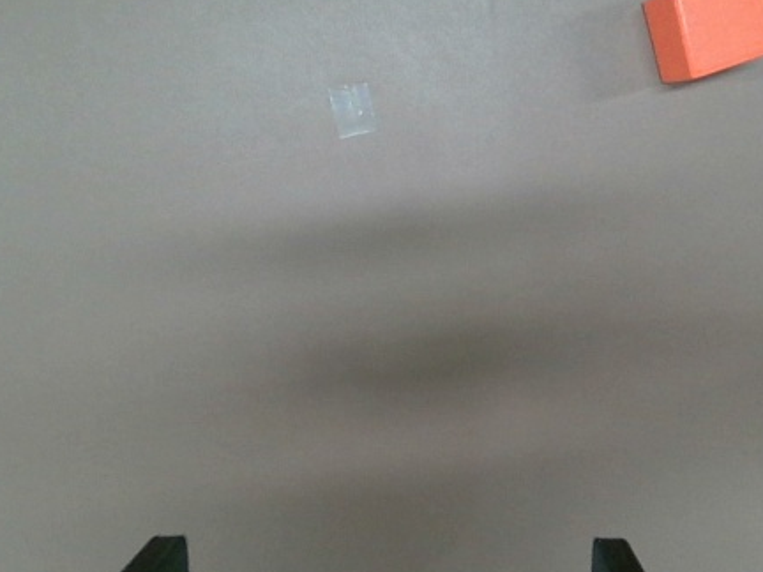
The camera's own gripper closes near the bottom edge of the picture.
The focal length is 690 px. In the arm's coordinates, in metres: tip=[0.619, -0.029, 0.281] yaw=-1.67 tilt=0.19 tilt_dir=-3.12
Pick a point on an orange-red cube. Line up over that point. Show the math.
Orange-red cube: pixel (714, 22)
Spot straight below the gripper: (407, 272)
Error right in the image ~ 0.170 m
Error up in the image ~ 0.145 m
Image right, in the arm's axes = (cos(yaw), sin(yaw)) = (cos(-1.67), sin(-1.67)) = (-0.099, -0.995)
Image up, in the arm's axes = (-sin(yaw), cos(yaw)) = (0.995, -0.099)
Move = error right * image right + error up * image up = 0.170 * (-0.099, -0.995) + 0.145 * (0.995, -0.099) = (0.127, -0.184) m
Target = tip + move = (0.619, -0.029) + (0.127, -0.184) = (0.746, -0.213) m
Distance to move = sqrt(0.127**2 + (-0.184)**2) = 0.224 m
Lined up before the move (within 0.02 m)? 0.224 >= 0.02, so no
